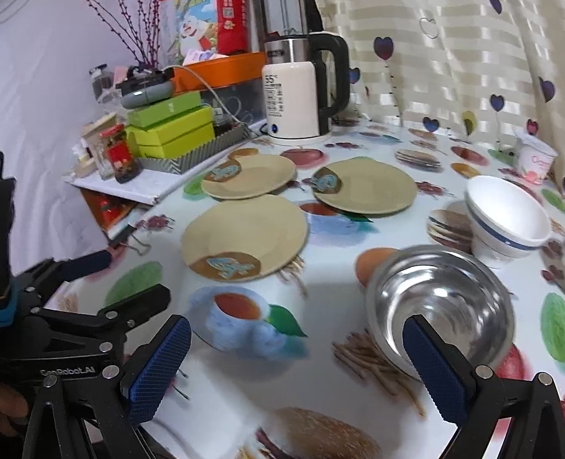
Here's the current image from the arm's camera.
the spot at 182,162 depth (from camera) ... 47.8 centimeters
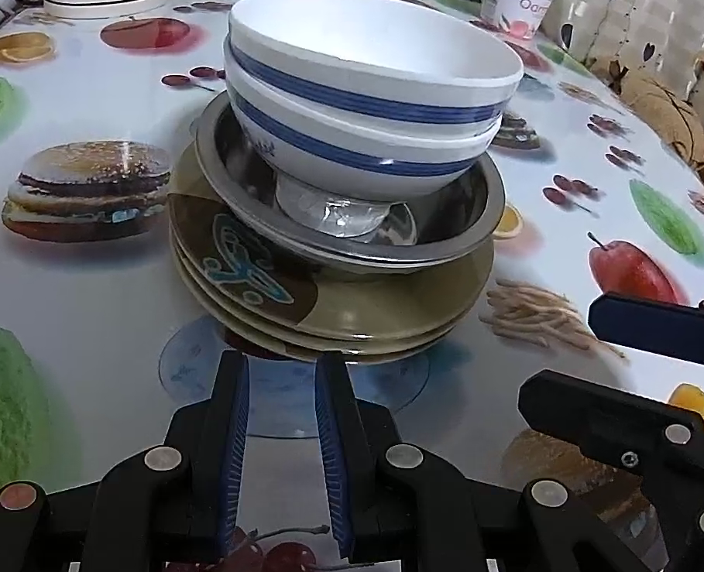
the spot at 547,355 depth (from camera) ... 22.5 centimeters
